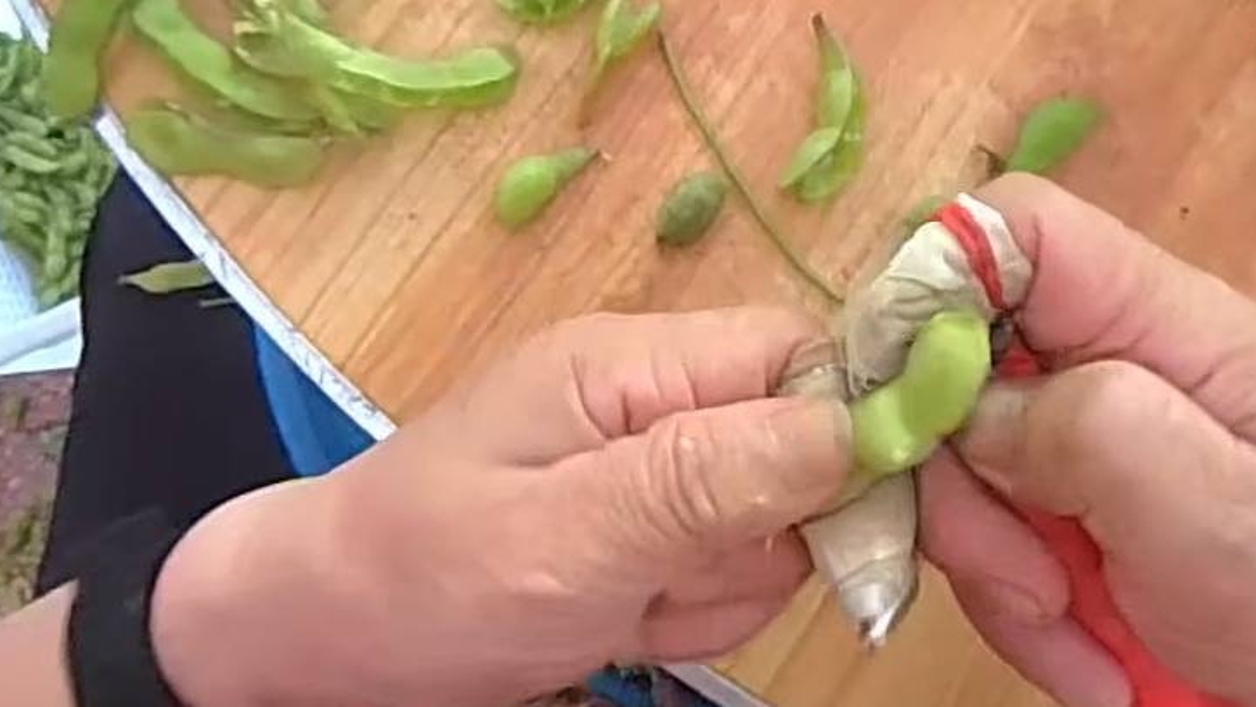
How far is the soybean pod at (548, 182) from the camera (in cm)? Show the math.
Edge pixels: (584, 147), (504, 228)
Physical size: about 2.8 cm
Size in the image = sqrt((584 - 504)^2 + (228 - 147)^2) = 114 px
Focal length: about 1070 px
Distance = focal length * physical size / size in the image = 1070 * 2.8 / 114 = 26.3 cm
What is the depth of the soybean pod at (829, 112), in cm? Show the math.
Edge pixels: (829, 25), (793, 200)
Physical size: about 4.5 cm
Size in the image = sqrt((829 - 793)^2 + (200 - 25)^2) = 179 px
Distance = focal length * physical size / size in the image = 1070 * 4.5 / 179 = 26.9 cm
